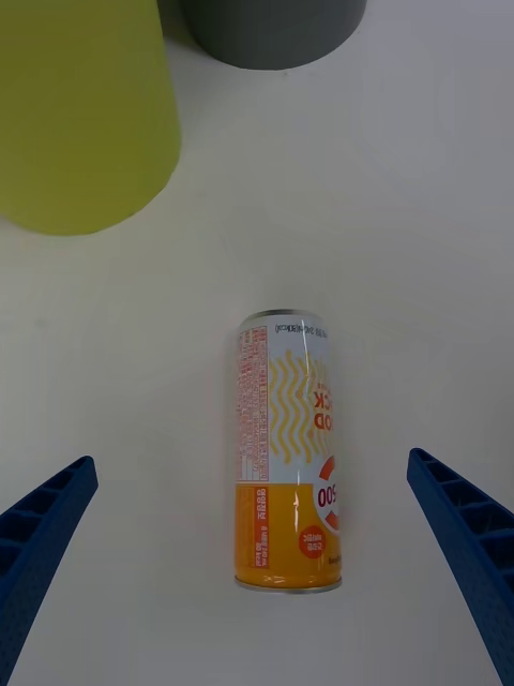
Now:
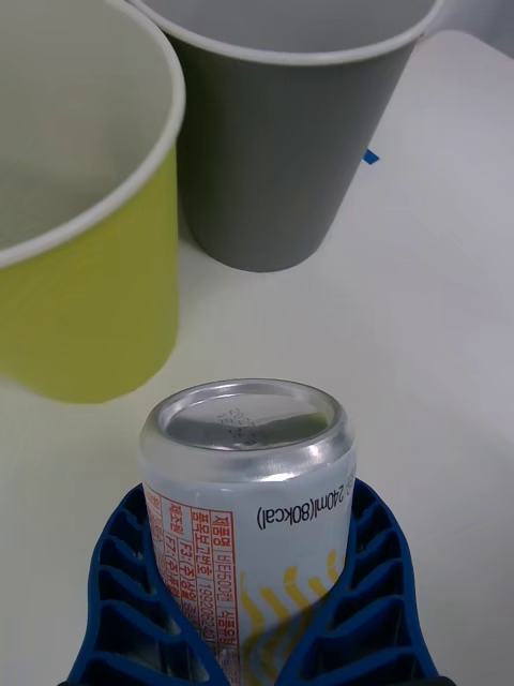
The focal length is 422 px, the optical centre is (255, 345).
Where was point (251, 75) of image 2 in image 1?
out of view
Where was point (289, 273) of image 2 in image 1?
[315, 65]
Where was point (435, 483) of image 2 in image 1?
out of view
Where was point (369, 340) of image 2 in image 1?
[426, 131]
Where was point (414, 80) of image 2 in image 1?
out of view
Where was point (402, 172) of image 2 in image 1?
out of view
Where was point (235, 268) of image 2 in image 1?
[244, 66]
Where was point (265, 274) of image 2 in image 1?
[283, 69]
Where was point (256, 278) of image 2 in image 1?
[272, 74]
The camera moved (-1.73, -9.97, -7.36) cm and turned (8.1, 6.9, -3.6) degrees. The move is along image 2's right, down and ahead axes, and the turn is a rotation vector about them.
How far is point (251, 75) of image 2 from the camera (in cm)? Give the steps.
In image 1: out of view, so can't triangulate
Depth ≈ 22.8 cm
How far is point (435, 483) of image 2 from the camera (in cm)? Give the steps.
In image 1: out of view, so can't triangulate
Depth ≈ 34.5 cm
